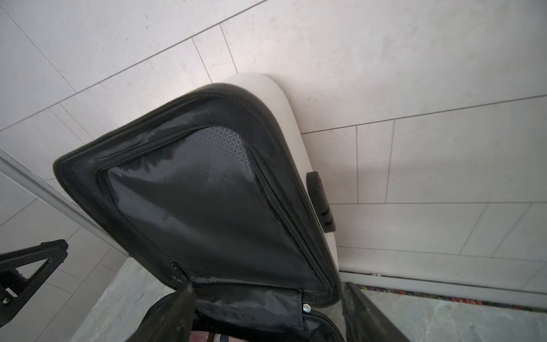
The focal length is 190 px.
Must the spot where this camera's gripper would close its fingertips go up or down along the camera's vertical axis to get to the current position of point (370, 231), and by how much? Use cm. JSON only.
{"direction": "down", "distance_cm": 3.0}

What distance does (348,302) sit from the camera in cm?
8.1

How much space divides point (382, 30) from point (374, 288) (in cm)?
40.9

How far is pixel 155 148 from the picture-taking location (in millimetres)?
222

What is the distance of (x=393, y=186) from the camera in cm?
25.9

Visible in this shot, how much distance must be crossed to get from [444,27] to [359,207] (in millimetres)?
216

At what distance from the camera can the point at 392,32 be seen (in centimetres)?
16.0

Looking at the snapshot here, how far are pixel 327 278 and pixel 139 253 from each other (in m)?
0.35

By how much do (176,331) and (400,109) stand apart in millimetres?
244

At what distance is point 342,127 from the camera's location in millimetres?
224

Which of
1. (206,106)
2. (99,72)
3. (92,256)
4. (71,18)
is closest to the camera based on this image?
(206,106)

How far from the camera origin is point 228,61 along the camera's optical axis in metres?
0.22

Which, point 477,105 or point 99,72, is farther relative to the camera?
point 99,72

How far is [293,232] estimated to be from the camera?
22.8 centimetres

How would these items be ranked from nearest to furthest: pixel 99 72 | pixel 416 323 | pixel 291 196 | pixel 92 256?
pixel 291 196 < pixel 99 72 < pixel 416 323 < pixel 92 256

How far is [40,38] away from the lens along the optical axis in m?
0.27

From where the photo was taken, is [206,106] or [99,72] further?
[99,72]

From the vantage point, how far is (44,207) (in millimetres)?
579

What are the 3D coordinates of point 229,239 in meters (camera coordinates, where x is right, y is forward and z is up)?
(-0.052, 0.288, -0.079)

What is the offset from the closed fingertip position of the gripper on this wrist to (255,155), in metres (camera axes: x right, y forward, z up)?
(-0.007, 0.085, 0.074)

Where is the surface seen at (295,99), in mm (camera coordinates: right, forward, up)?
(36, 220, 90)

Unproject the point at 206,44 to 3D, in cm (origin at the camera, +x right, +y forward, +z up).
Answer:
(-6.4, 21.2, 14.4)

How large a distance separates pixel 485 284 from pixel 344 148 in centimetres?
37.7

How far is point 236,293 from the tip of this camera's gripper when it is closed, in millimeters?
292

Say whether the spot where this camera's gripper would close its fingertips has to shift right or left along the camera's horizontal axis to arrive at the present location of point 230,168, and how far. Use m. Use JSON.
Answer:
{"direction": "left", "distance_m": 0.035}

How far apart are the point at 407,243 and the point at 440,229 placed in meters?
0.06

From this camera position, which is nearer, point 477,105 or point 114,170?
point 477,105
